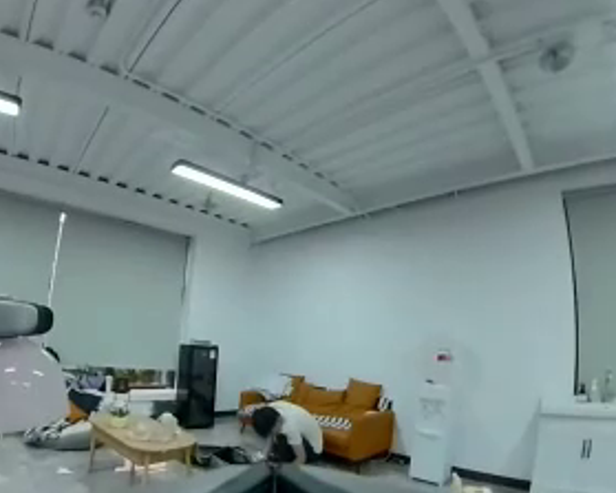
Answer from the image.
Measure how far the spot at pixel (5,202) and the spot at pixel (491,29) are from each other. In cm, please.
462.0 cm
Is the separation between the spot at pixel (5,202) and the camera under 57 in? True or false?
false
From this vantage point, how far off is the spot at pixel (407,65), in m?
1.979 m
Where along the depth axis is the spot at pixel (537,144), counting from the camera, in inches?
100.3 in
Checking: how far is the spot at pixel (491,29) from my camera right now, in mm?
1635 mm
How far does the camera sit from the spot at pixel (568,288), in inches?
91.8 in
